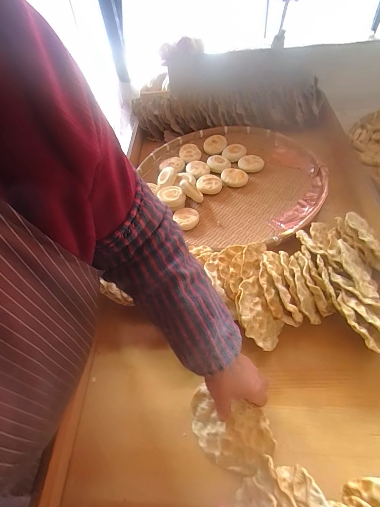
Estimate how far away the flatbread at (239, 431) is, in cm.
43.2
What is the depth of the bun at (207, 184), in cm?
78.1
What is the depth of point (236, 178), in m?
0.78
